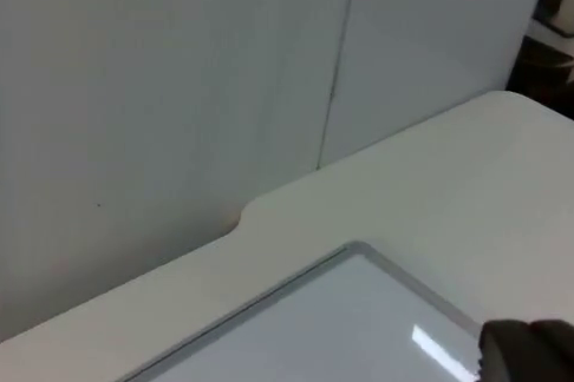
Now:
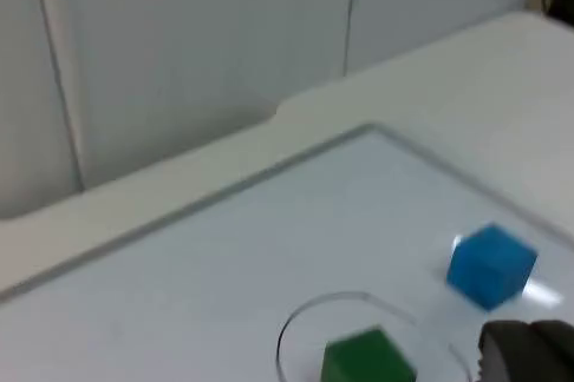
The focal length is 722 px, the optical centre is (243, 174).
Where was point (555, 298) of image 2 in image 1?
out of view
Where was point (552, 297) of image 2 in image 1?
out of view
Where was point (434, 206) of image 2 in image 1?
[445, 373]
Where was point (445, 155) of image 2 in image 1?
[448, 290]
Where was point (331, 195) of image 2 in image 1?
[317, 354]
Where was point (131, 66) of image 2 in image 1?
[63, 184]
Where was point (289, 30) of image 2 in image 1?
[260, 126]
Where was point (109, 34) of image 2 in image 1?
[34, 149]
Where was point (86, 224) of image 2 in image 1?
out of view
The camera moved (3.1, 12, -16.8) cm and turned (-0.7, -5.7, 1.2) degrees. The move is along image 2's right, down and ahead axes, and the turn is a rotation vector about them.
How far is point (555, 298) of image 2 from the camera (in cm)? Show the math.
Same point in image 1: out of view, so can't triangulate
Depth by eye ≈ 65.1 cm
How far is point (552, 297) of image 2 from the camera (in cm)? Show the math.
Same point in image 1: out of view, so can't triangulate
Depth by eye ≈ 65.3 cm
